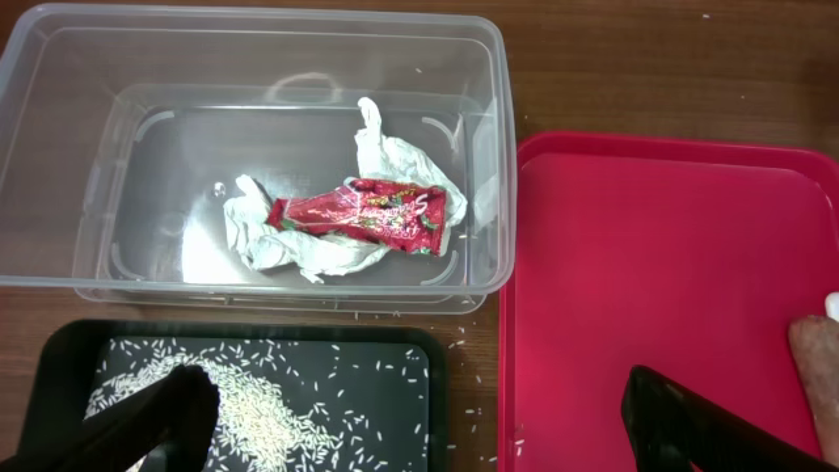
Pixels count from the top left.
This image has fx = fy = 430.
Relative to the black tray near (68, 378), the red wrapper is on the right in the image.
The red wrapper is the target; the vertical direction the black tray near (68, 378) needs to travel in the image is up.
